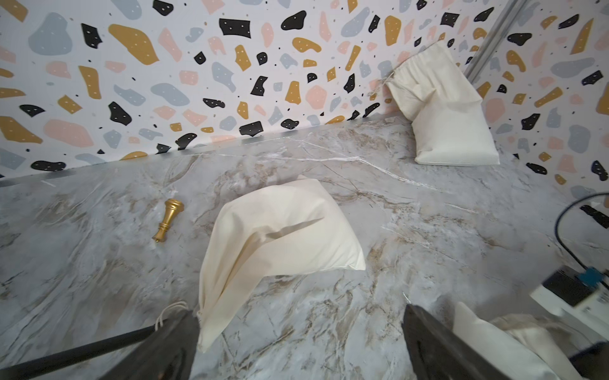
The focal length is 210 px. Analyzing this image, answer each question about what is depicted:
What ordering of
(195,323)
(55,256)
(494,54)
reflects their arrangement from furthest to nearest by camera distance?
(494,54), (55,256), (195,323)

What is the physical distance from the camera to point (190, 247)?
13.46 inches

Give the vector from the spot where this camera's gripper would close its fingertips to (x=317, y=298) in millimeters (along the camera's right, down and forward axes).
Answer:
(25, 89, 220)

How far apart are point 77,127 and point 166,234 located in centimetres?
23.8

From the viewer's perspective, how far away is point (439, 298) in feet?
1.09

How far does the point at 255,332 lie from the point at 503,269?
0.42 metres

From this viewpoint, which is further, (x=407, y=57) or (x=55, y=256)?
(x=407, y=57)

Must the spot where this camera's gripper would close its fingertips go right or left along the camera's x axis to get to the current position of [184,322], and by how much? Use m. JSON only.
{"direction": "left", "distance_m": 0.047}

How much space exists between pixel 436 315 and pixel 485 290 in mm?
105

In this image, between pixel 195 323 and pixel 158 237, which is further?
pixel 158 237

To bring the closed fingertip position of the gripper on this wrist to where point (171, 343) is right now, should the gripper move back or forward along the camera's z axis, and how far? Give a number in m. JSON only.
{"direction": "back", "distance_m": 0.018}

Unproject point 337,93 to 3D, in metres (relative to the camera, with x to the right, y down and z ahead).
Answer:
(0.091, -0.242, 0.531)

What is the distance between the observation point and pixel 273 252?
25.1cm

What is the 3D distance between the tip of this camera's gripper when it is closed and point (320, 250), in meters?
0.19

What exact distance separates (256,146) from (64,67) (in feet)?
1.02

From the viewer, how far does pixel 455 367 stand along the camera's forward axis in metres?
0.07

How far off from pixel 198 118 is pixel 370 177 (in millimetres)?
382

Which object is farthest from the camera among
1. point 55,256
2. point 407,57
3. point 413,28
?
point 407,57

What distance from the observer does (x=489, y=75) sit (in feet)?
2.03

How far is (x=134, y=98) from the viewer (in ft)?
1.22

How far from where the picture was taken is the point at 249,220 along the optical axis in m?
0.28

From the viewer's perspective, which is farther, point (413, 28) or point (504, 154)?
point (504, 154)

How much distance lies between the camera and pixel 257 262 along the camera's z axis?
245 mm

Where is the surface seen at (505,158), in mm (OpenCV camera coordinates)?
(523, -95, 545)

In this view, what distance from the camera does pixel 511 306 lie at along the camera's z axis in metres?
0.33

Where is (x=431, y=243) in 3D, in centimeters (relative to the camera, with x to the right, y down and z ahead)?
(23.6, 7.8, 38.5)

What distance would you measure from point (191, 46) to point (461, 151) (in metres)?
0.56
